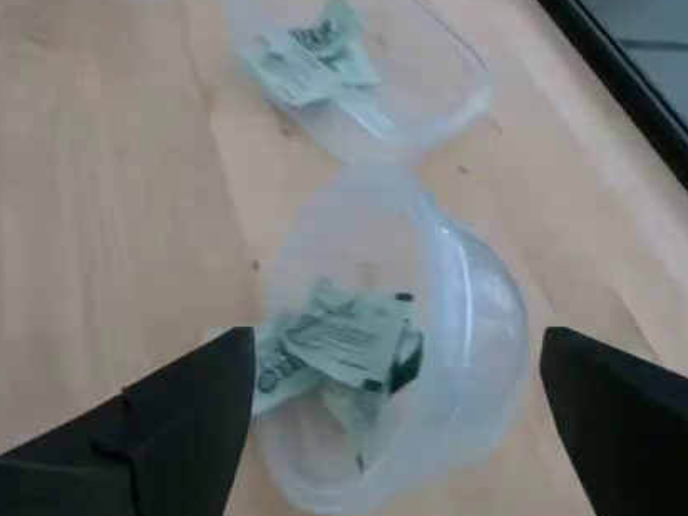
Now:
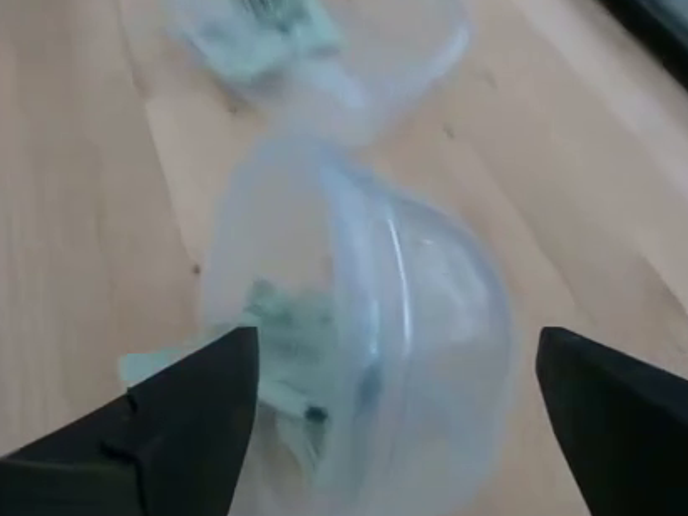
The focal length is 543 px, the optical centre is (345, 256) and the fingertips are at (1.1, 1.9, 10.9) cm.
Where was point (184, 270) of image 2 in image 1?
[245, 265]
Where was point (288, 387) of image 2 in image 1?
[346, 364]
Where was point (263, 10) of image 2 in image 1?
[315, 47]
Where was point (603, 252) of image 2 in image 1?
[582, 282]
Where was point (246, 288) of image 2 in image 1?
[311, 284]
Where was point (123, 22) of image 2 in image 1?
[192, 43]
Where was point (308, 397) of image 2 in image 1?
[365, 372]
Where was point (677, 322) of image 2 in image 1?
[637, 343]
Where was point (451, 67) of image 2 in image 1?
[472, 119]
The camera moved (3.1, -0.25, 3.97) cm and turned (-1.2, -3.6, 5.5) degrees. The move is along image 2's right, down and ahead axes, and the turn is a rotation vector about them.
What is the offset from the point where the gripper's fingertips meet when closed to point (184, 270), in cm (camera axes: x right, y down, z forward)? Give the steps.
In image 1: (245, 265)
Lens distortion: small
With the camera's turn undone = (245, 265) rotated by (1.2, 3.6, -5.5) degrees = (281, 261)
Parallax in x = 281 - 184 = 97 px
Pixels from centre = 281 - 345 = -64 px
Depth = (focal length · move right - pixels from centre · move ahead) / parallax = (543 · 3.1 - (-64) · 3.97) / 97 = (1683.3 - (-254.08)) / 97 = 1937.38 / 97 = 20.0 cm
Right of the camera = (x - centre x) · depth / focal length = (184 - 345) · 20.0 / 543 = -5.9 cm
Down from the camera = (y - centre y) · depth / focal length = (270 - 256) · 20.0 / 543 = 0.5 cm
Offset = (right, down, depth) - fingertips = (-5.9, 0.5, 20.0) - (1.1, 1.9, 10.9) = (-7.0, -1.4, 9.1) cm
Between the fingers? no
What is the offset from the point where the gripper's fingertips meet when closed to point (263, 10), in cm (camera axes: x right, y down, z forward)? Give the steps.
In image 1: (315, 47)
Lens distortion: small
With the camera's turn undone = (315, 47) rotated by (1.2, 3.6, -5.5) degrees = (328, 37)
Parallax in x = 328 - 263 = 65 px
Pixels from centre = 328 - 345 = -17 px
Depth = (focal length · move right - pixels from centre · move ahead) / parallax = (543 · 3.1 - (-17) · 3.97) / 65 = (1683.3 - (-67.49)) / 65 = 1750.79 / 65 = 26.9 cm
Right of the camera = (x - centre x) · depth / focal length = (263 - 345) · 26.9 / 543 = -4.1 cm
Down from the camera = (y - centre y) · depth / focal length = (10 - 256) · 26.9 / 543 = -12.2 cm
Offset = (right, down, depth) - fingertips = (-4.1, -12.2, 26.9) - (1.1, 1.9, 10.9) = (-5.2, -14.1, 16.0) cm
Between the fingers? no
